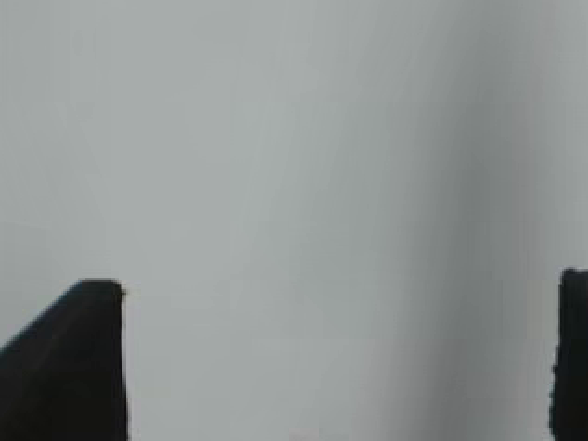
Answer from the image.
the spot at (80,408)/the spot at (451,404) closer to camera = The spot at (80,408).
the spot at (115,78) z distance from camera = 465mm.
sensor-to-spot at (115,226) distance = 455mm.
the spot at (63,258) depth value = 454mm.
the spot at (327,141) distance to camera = 455mm.
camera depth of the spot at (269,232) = 451mm.
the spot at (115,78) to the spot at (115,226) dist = 76mm.
